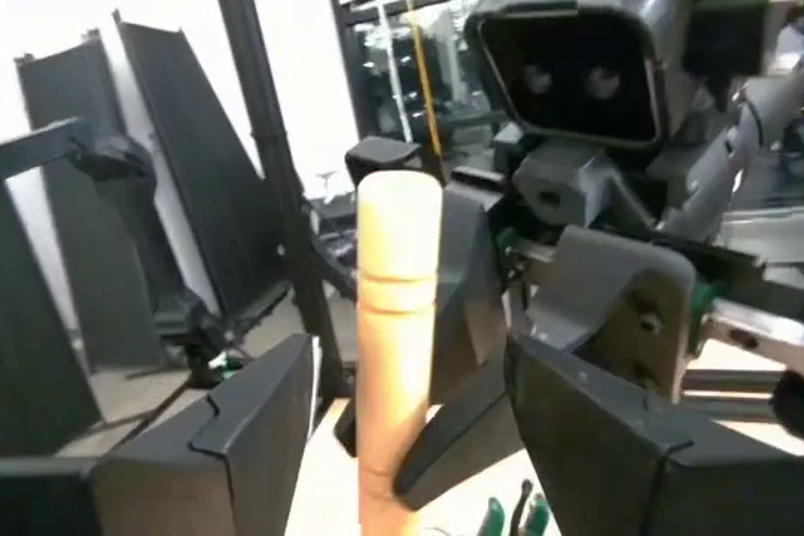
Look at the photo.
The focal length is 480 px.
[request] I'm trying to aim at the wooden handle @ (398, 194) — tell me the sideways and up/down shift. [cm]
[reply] Left: 0.6 cm / up: 3.6 cm
